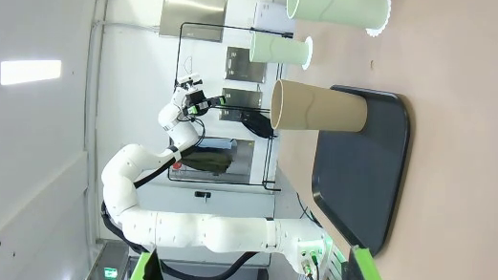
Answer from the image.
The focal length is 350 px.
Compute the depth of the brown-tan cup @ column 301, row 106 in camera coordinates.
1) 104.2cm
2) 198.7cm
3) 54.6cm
3)
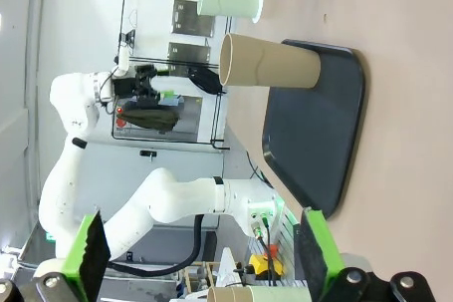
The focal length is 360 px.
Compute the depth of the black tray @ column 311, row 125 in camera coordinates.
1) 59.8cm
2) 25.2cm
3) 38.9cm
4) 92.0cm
1)
